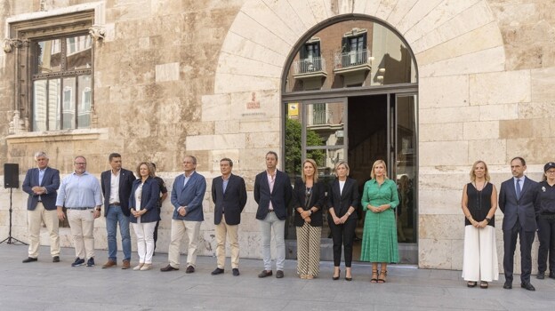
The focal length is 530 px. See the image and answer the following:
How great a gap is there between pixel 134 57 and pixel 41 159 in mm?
2849

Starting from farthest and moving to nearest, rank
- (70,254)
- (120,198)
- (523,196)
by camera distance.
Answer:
(70,254)
(120,198)
(523,196)

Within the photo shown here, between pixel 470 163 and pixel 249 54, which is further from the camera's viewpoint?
pixel 249 54

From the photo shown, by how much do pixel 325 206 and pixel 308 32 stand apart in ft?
10.7

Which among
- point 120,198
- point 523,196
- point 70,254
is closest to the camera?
point 523,196

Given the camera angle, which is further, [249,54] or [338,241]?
[249,54]

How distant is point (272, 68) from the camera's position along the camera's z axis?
10039 mm

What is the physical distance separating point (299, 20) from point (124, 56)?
389 cm

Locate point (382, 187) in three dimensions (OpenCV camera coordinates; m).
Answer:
(1.55, 0.48, 7.84)

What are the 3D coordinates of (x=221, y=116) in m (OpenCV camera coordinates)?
(-1.10, -0.75, 10.34)

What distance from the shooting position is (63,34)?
40.1 ft

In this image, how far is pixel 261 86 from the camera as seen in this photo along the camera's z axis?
1009 cm

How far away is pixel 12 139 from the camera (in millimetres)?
12273

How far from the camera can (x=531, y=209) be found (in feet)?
24.4

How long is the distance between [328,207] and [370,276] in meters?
1.27

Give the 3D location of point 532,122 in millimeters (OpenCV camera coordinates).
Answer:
(3981, -521, 8320)

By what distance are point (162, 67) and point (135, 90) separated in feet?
2.54

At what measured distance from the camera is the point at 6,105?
12.4 m

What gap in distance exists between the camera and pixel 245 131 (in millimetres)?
10133

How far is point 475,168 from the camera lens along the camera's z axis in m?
7.59

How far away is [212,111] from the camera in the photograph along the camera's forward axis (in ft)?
34.1

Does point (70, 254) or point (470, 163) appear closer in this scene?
point (470, 163)

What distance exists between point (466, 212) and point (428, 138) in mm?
1791
